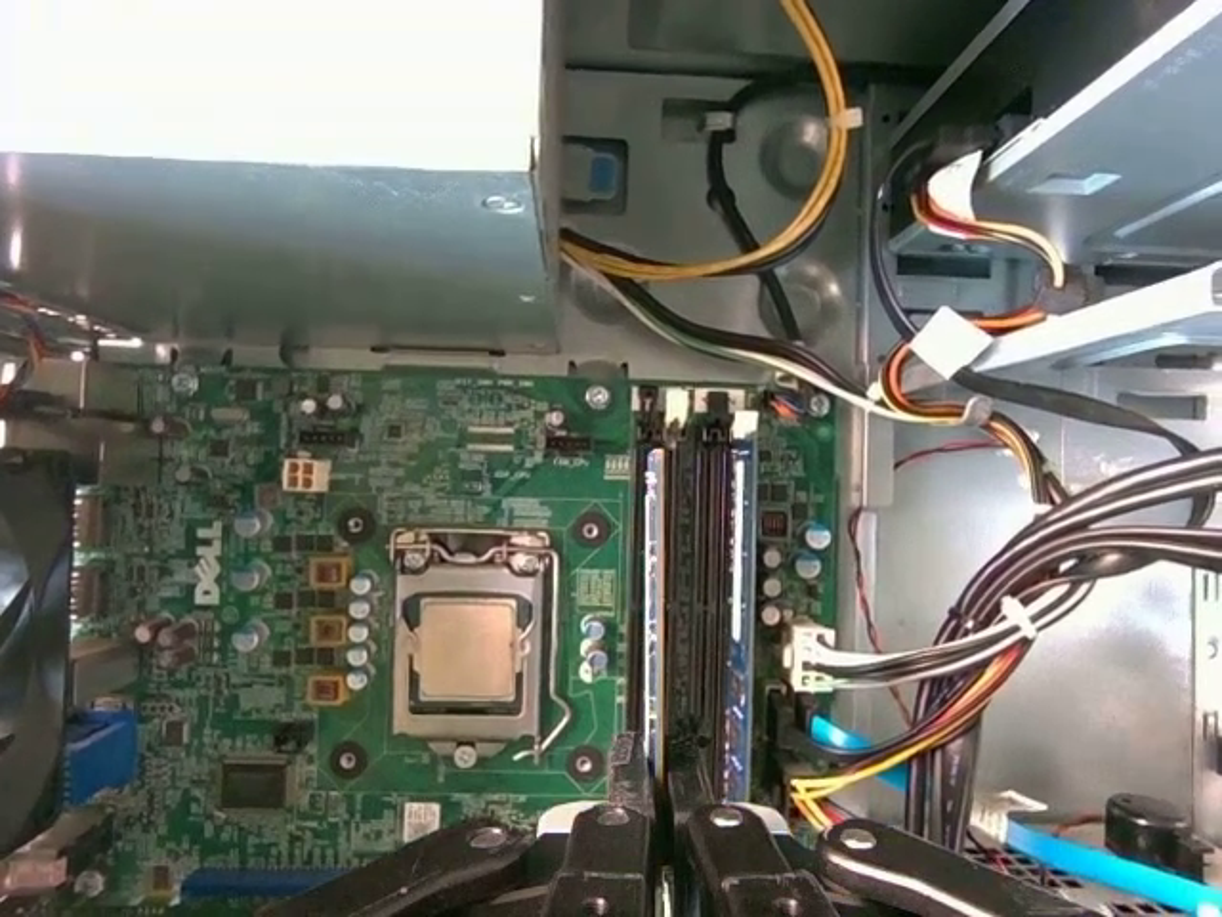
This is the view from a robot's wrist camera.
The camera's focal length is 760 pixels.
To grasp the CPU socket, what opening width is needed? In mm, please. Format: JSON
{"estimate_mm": 50}

